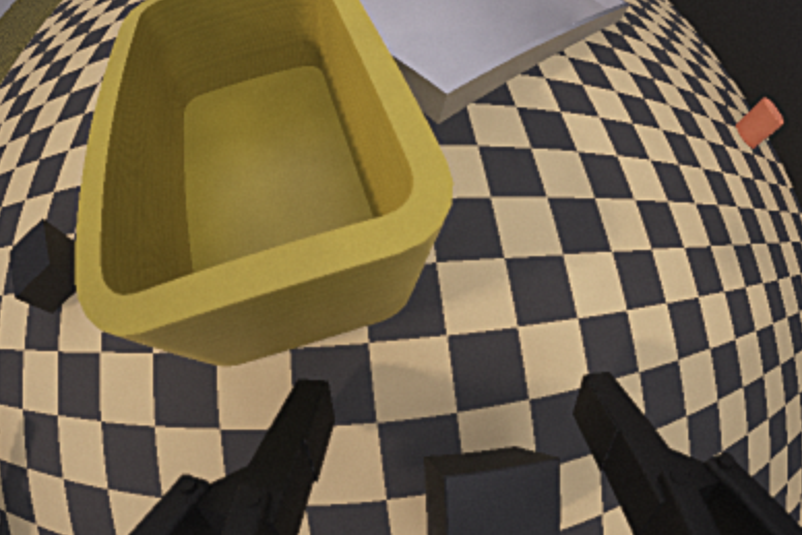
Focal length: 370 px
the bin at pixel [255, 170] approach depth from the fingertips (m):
0.052
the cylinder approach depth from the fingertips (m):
0.132
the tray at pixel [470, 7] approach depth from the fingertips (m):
0.150
